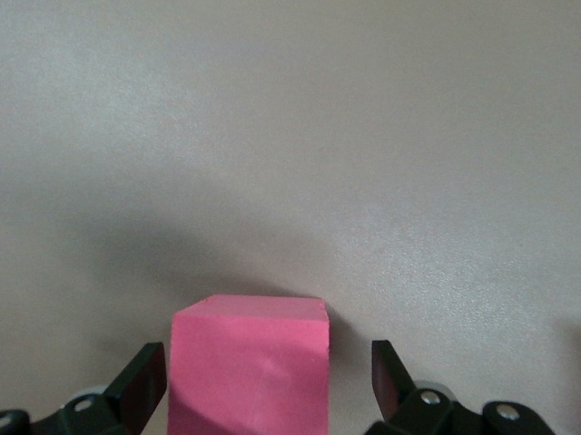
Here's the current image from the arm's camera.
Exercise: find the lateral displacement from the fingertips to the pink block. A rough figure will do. Left 5 mm
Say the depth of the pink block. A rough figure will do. Around 128 mm
